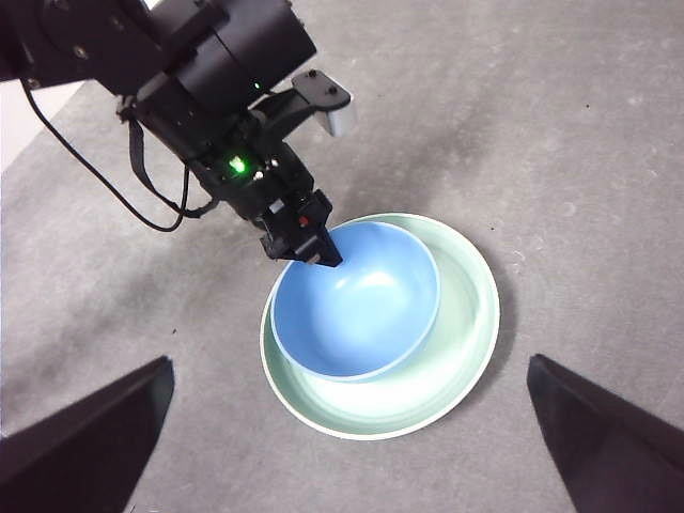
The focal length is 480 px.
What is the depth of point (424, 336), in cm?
34.2
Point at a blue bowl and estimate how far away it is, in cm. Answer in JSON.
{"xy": [347, 321], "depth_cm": 42.1}
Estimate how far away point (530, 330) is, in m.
0.373
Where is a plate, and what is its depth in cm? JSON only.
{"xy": [388, 406], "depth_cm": 37.4}
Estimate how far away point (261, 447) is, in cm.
38.8
